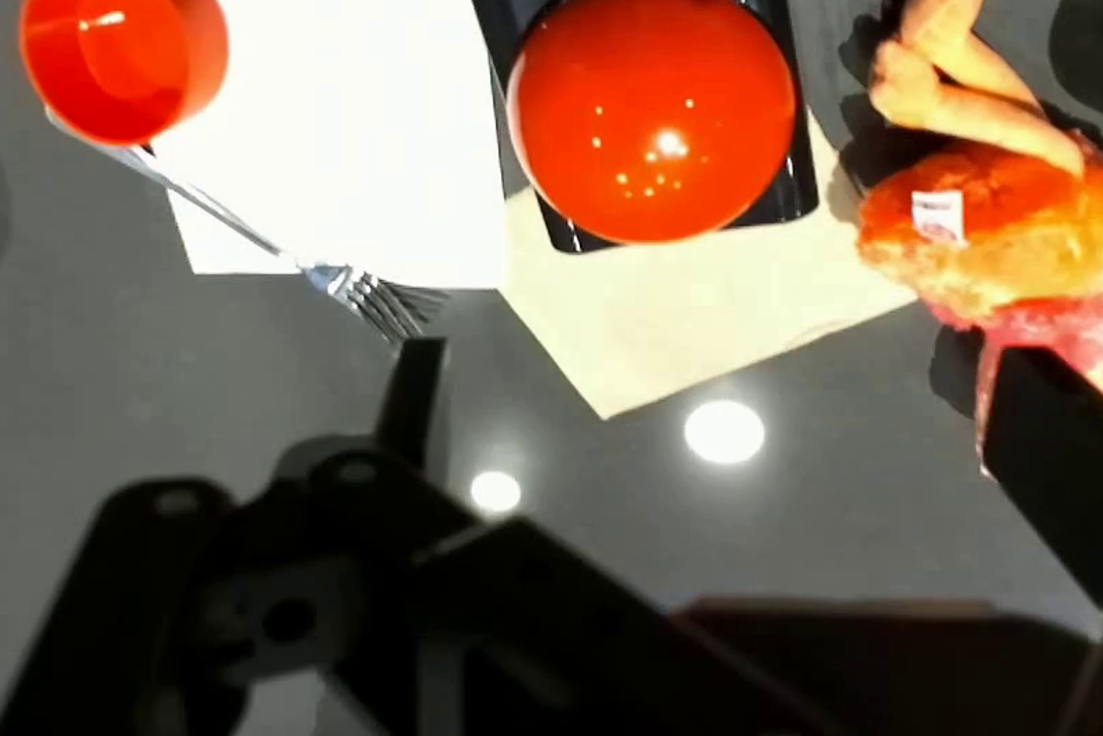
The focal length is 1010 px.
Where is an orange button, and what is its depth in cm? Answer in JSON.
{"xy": [653, 109], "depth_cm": 29.3}
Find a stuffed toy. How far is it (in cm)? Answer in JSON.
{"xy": [1012, 232], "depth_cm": 35.4}
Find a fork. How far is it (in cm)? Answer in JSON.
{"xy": [372, 301], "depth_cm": 49.7}
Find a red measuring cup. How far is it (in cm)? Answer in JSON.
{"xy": [124, 47], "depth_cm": 41.9}
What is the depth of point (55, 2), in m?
0.397
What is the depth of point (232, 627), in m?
0.110
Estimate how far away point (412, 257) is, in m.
0.477
